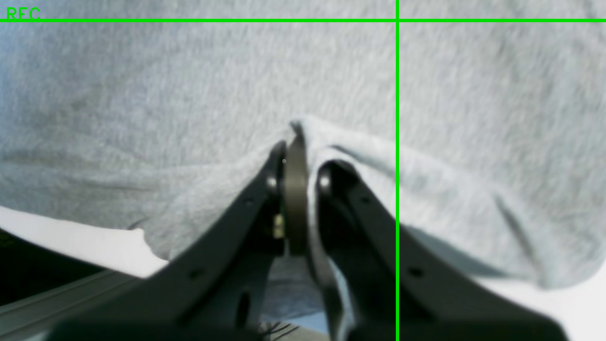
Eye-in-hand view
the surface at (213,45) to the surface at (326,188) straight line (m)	0.149
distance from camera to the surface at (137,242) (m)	0.180
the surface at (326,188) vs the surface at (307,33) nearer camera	surface at (326,188)
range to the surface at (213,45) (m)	0.189
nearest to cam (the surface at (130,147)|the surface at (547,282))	surface at (547,282)
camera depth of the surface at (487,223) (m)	0.141
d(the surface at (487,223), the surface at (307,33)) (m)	0.155
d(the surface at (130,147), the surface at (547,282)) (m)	0.256
